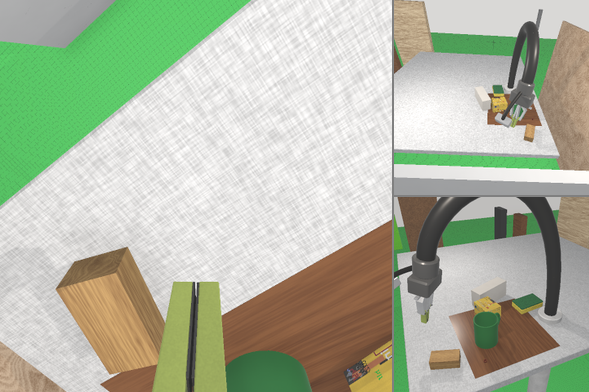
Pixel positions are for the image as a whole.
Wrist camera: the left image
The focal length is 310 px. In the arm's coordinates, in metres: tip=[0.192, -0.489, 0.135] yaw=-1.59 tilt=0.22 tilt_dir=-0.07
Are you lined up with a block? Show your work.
Block: pixel (114, 310)
Going straight down, the gripper lands at: (202, 199)
Gap right in the picture ≈ -0.059 m
Gap up in the picture ≈ -0.067 m
Picture right, in the arm's axes = (cos(yaw), sin(yaw)) = (cos(-1.59), sin(-1.59)) = (-0.019, -1.000)
Picture up, in the arm's axes = (-sin(yaw), cos(yaw)) = (1.000, -0.019)
Move = gap right * picture right + gap up * picture up = -0.059 * (-0.019, -1.000) + (-0.067) * (1.000, -0.019) = (-0.066, 0.060) m
Target = tip + move = (0.192, -0.489) + (-0.066, 0.060) = (0.126, -0.429) m
Length of the move = sqrt((-0.066)^2 + 0.060^2) = 0.089 m
Lined up (within 0.02 m)? 0.089 >= 0.02, so no
